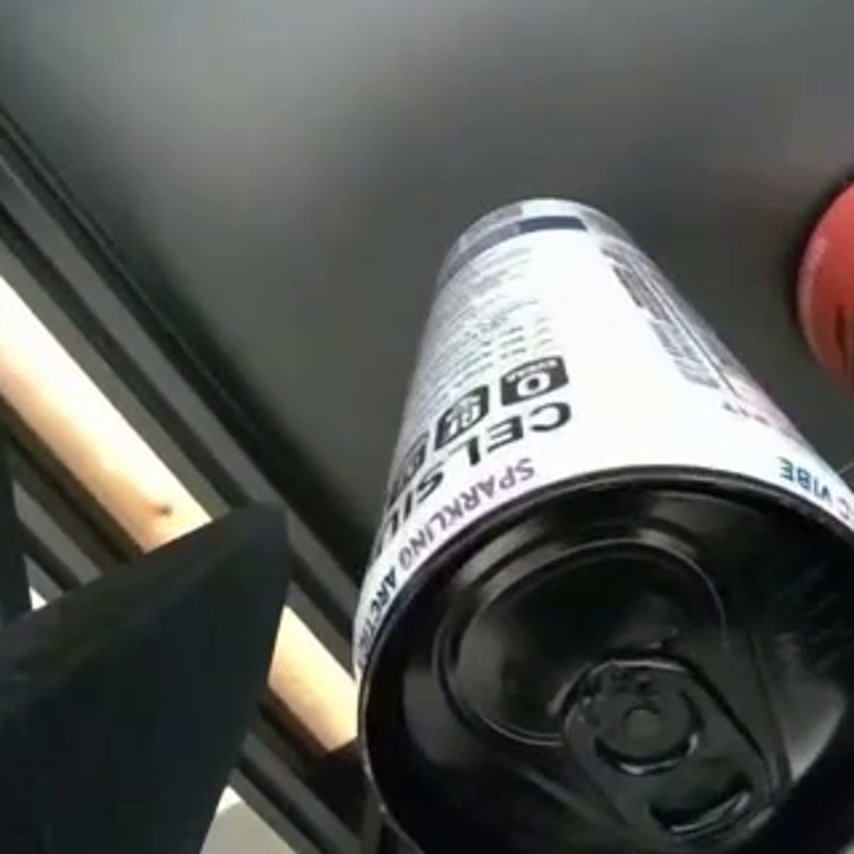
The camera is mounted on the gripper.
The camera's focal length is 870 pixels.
> Say the depth of the can at (641, 652). (Unit: cm)
7.5 cm from the camera.
